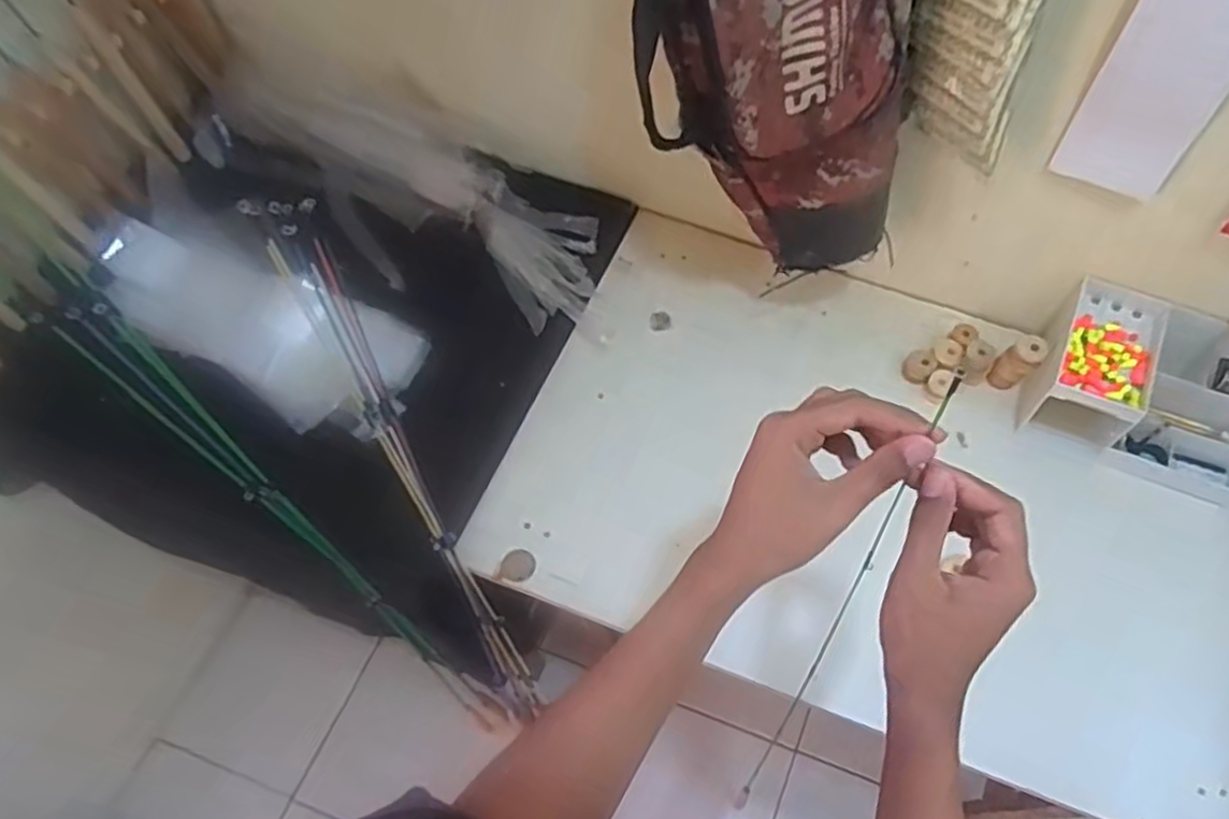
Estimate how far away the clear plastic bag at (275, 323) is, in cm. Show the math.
Edge pixels: (113, 229), (406, 387)
Real size ≈ 36.9 cm
Apparent size = √((406 − 113)² + (387 − 229)²) = 333 px
Focal length ≈ 760 px
Distance = focal length × real size ÷ apparent size = 760 × 36.9 ÷ 333 = 84.2 cm
